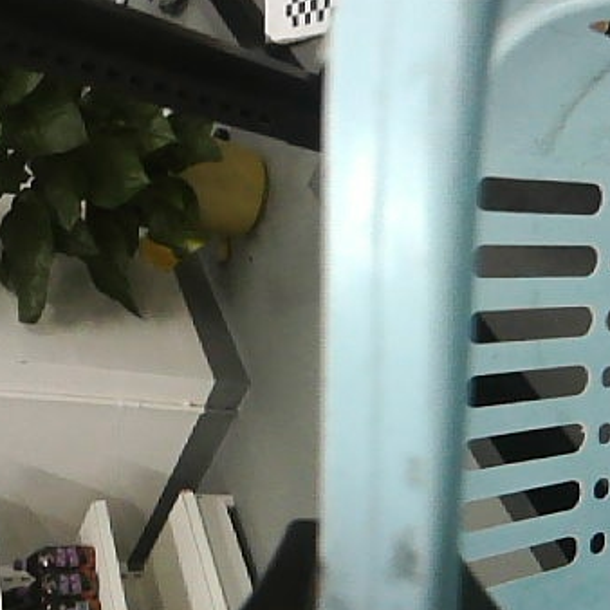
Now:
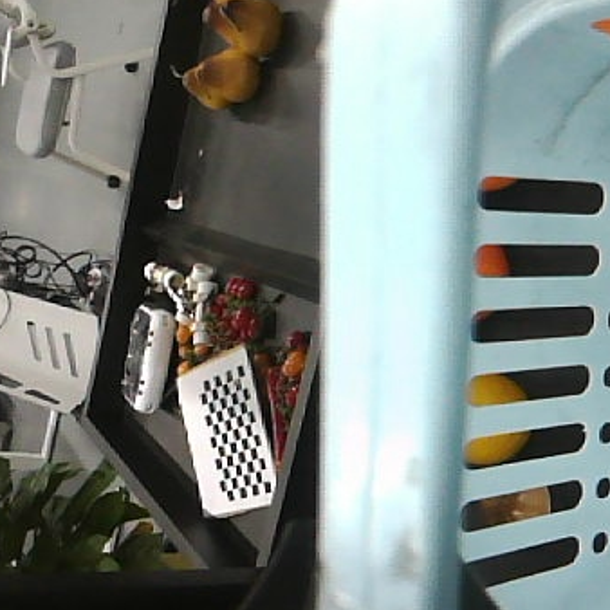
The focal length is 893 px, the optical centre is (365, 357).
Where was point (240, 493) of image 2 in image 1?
[305, 18]
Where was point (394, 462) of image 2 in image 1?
moved
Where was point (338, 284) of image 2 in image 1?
moved
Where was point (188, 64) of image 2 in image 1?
out of view
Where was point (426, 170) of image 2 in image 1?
moved
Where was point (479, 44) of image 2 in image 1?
moved
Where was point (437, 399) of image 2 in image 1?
moved
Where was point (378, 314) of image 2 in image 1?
moved
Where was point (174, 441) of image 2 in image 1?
out of view
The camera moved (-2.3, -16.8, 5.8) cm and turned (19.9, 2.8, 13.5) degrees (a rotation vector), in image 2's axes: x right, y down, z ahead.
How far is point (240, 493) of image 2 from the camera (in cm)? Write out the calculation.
Same point in image 1: (305, 18)
Lens distortion: small
With the camera's turn undone = (305, 18) rotated by (-19.9, -2.8, -13.5) degrees = (228, 366)
Parallax in y = 366 - 493 = -127 px
Pixels from centre = 366 - 357 = 9 px
Depth = (focal length · move down - pixels from centre · move ahead) / parallax = (893 · (-16.8) - 9 · 5.8) / (-127) = (-15002.4 - 52.2) / (-127) = -15054.6 / (-127) = 118.5 cm
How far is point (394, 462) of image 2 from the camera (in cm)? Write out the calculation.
Same point in image 1: it moved, so can't triangulate
Estimated depth ≈ 8.0 cm
